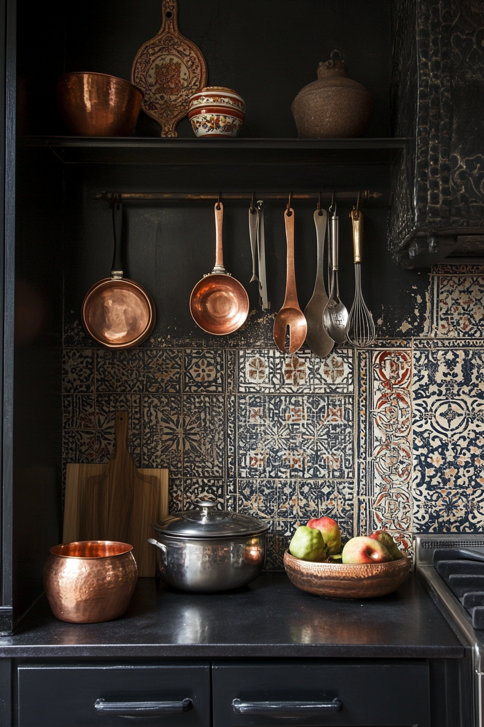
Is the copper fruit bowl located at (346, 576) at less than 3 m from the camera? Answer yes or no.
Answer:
Yes
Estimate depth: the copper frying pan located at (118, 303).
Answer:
2.29 m
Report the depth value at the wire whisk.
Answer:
2.27 m
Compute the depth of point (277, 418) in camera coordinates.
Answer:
2.29 m
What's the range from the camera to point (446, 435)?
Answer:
2.27 m
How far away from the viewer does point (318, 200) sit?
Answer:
2.26 m
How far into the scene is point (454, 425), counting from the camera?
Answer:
2.26 m
